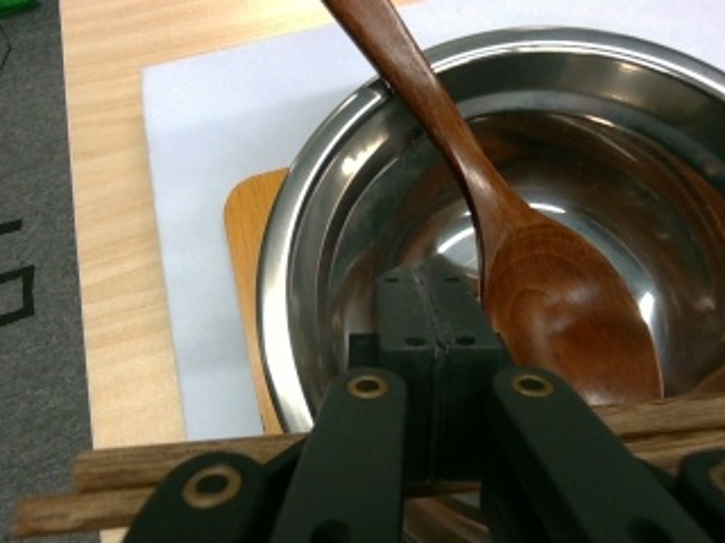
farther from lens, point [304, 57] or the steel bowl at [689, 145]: point [304, 57]
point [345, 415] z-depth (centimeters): 6.4
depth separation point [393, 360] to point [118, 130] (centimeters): 13.2
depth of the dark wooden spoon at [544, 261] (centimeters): 12.5
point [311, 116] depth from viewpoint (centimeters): 17.9
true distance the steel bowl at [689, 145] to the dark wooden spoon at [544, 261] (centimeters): 4.9
